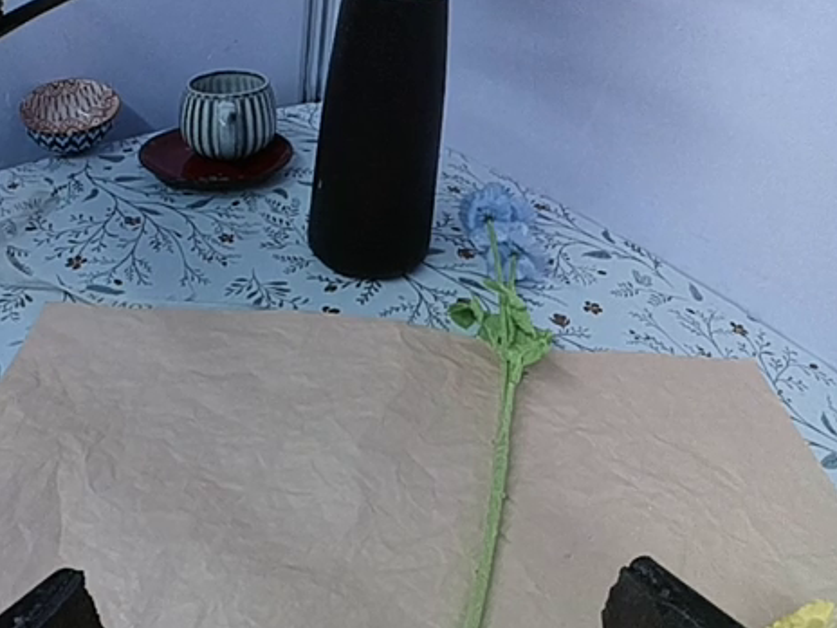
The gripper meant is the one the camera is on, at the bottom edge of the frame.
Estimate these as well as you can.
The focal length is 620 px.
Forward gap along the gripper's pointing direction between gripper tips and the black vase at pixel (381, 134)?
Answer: 13.7 inches
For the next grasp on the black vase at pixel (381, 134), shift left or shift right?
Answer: right
